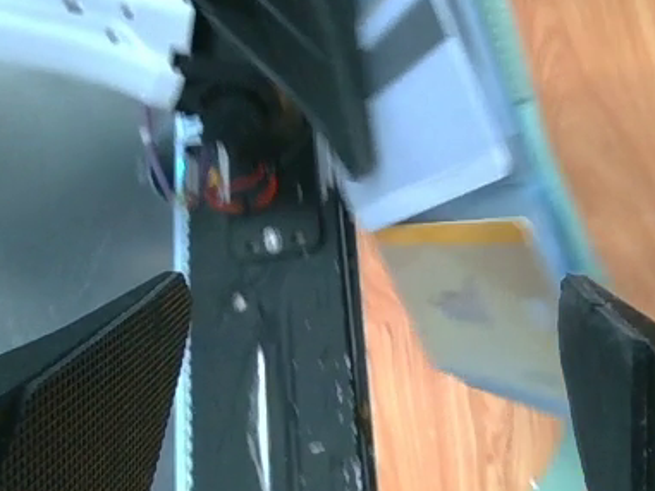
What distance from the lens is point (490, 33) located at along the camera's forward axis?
0.521ft

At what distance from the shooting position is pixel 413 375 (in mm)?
496

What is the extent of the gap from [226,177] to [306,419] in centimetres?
19.2

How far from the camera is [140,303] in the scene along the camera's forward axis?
0.128 m

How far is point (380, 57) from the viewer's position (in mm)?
198

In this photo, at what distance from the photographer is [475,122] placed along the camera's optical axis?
0.172 meters

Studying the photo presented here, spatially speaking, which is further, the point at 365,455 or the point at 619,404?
the point at 365,455

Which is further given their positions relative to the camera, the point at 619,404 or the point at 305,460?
the point at 305,460

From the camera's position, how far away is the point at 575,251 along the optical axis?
0.178m

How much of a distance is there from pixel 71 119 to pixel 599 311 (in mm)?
606

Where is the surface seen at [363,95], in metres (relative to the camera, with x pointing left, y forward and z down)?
(-0.011, 0.209, -0.043)

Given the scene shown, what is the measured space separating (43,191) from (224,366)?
0.753 ft

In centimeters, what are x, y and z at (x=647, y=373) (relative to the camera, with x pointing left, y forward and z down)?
(-4.2, 9.5, 1.7)

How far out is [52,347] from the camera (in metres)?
0.108

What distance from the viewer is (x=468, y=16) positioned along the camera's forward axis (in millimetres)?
163

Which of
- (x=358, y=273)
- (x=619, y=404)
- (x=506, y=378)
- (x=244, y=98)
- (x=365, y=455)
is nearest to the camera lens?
(x=619, y=404)

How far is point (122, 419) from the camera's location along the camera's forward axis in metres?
0.121

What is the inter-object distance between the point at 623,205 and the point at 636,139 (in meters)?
0.051

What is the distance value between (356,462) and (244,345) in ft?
0.373

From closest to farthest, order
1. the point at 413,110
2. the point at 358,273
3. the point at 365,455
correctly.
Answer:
the point at 413,110, the point at 365,455, the point at 358,273

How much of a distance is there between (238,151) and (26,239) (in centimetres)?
20.4

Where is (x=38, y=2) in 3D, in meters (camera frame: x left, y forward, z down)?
(0.161, 0.423, -0.137)

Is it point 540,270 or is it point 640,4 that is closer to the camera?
point 540,270
